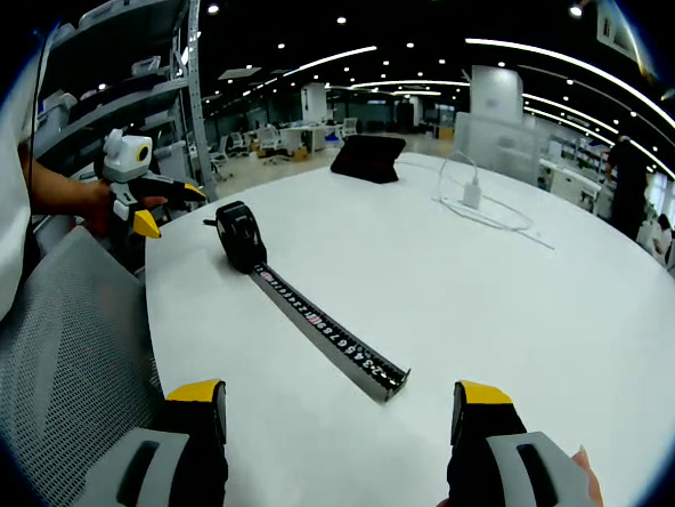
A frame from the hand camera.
If you stretched a string from the spot at (488, 97) straight to the spot at (167, 121), how long would it be? 507.5 centimetres
If you stretched a string from the spot at (428, 402) straight to the spot at (437, 91), how long would it be? 636.0 centimetres
If you stretched a string from the spot at (221, 230) straight to the spot at (245, 397), how long would it be? 23.0 centimetres
Would you say the spot at (221, 230) sits under 50 centimetres away from the camera? Write 1 for yes and 0 for no. 1
